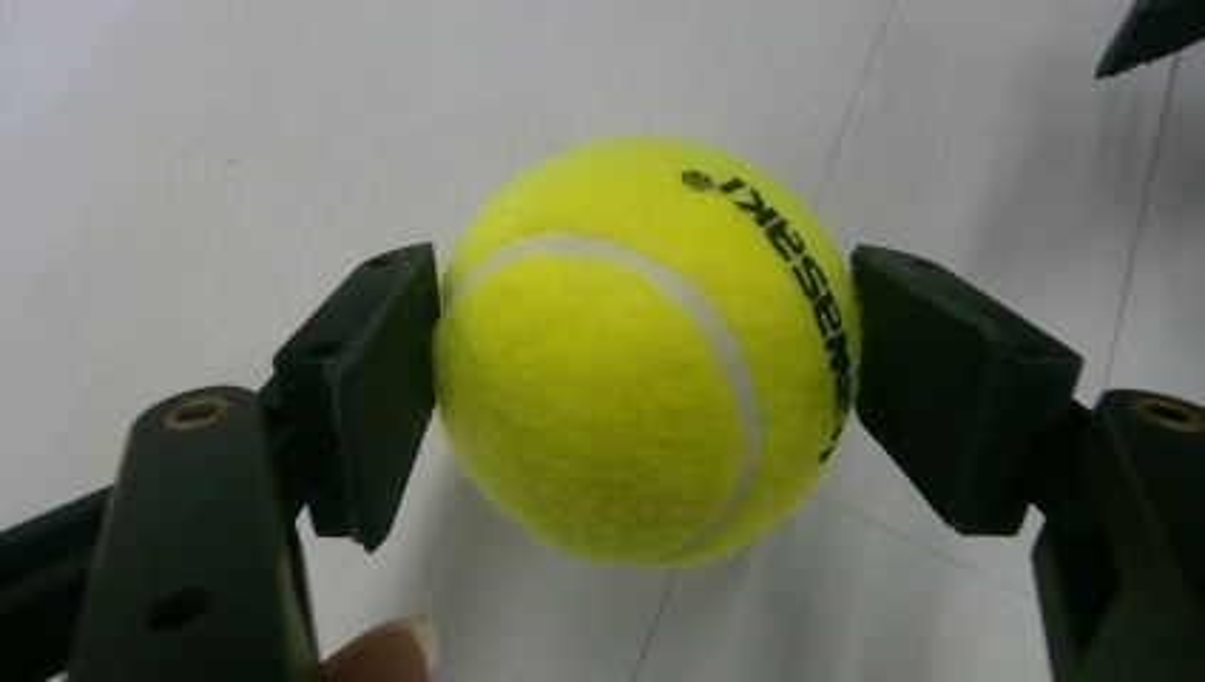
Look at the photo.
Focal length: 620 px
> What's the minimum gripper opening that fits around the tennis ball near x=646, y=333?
approximately 6.6cm
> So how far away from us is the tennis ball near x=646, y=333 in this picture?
approximately 8.2cm
